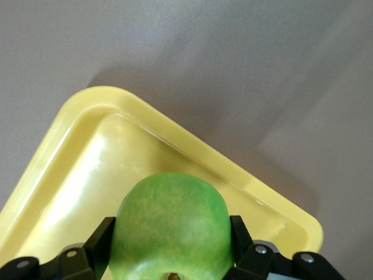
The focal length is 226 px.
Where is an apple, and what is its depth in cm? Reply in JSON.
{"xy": [172, 230], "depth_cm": 11.9}
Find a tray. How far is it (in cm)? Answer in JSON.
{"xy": [70, 175], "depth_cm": 19.3}
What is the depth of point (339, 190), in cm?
23.8
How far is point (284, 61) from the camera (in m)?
0.18
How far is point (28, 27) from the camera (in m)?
0.16
